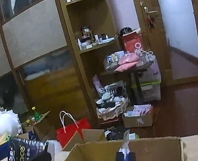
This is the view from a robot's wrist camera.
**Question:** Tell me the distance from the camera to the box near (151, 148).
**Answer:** Approx. 28.9cm

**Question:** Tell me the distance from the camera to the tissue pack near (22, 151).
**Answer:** Approx. 16.7cm

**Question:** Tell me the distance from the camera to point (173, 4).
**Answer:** Approx. 162.2cm

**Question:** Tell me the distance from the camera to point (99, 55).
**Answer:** Approx. 153.7cm

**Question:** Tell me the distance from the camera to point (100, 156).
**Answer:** Approx. 34.8cm

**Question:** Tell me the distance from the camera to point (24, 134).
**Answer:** Approx. 107.8cm

